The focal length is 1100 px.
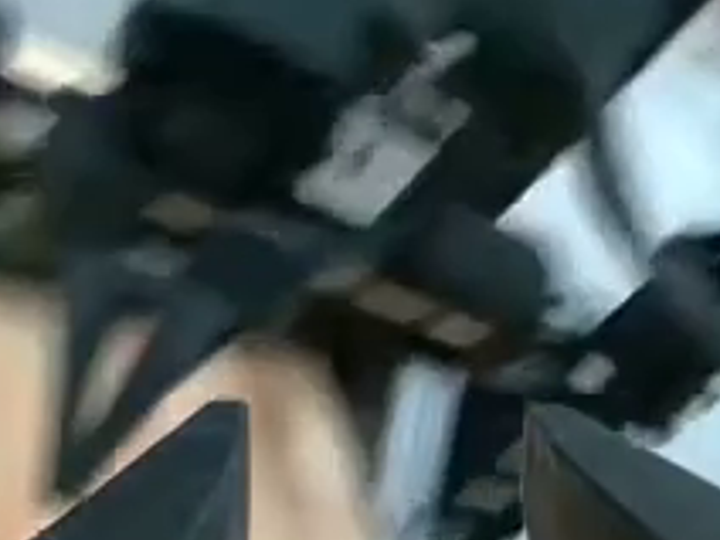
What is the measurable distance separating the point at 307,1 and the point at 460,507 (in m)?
0.488

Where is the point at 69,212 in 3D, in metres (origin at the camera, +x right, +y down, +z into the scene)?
(-0.067, -0.013, 0.249)

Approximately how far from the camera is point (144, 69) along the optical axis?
0.256m

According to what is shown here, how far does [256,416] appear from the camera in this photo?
1.596 feet

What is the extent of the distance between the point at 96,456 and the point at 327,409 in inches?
11.16

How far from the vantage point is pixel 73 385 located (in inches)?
9.59

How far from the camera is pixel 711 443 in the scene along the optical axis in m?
2.788

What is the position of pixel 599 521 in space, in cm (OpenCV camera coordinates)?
(1.8, 1.9, 8.6)

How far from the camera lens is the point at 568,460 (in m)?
0.093

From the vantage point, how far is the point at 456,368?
0.309 m

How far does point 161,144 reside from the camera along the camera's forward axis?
256 millimetres

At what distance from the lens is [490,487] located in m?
0.652

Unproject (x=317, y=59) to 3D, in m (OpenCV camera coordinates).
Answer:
(-0.009, -0.043, 0.222)

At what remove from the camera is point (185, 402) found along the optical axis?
461mm

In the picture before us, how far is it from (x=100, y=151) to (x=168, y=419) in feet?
0.718
